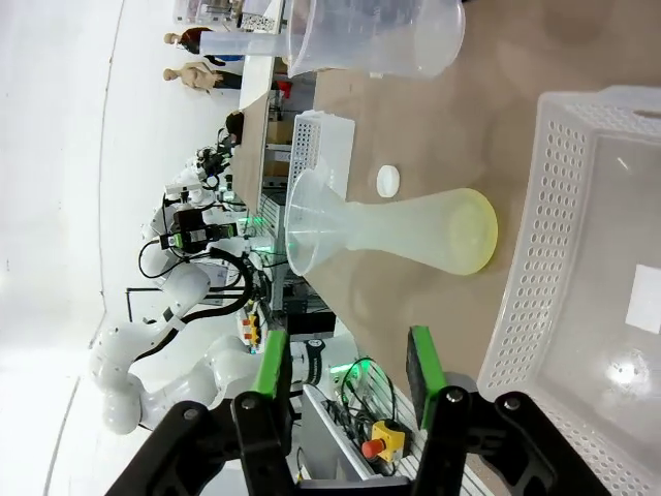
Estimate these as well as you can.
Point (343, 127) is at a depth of 73 cm.
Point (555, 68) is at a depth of 31 cm.
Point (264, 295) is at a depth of 214 cm.
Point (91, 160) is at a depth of 383 cm.
